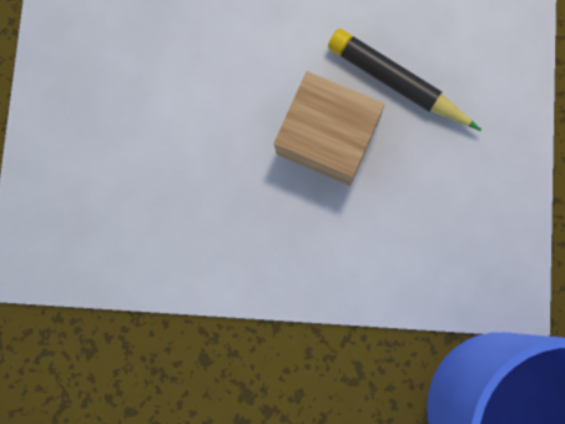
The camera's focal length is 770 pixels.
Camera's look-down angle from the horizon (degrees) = 82
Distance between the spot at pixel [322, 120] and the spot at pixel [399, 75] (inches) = 2.0
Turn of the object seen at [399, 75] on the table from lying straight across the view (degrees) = 34
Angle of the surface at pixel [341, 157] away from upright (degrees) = 90
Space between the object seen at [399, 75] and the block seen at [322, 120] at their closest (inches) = 0.6
